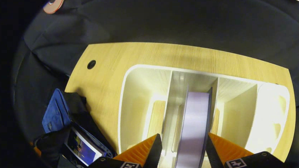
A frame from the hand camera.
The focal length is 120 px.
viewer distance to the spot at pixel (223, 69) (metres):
0.346
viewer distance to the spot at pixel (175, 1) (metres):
0.186
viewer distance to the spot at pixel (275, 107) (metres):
0.115
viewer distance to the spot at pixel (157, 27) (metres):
0.326
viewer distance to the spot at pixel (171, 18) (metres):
0.257
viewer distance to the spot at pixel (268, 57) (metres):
0.252
